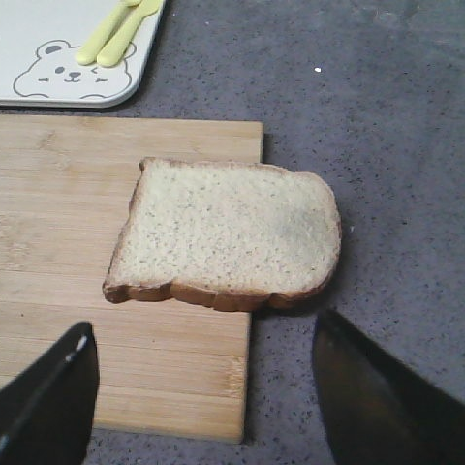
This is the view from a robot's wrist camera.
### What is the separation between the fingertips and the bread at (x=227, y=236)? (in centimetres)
18.1 cm

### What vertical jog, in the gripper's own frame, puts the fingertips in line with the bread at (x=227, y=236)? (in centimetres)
down by 4.2 cm

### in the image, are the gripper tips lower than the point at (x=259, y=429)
no

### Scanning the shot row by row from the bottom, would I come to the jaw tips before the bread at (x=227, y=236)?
yes

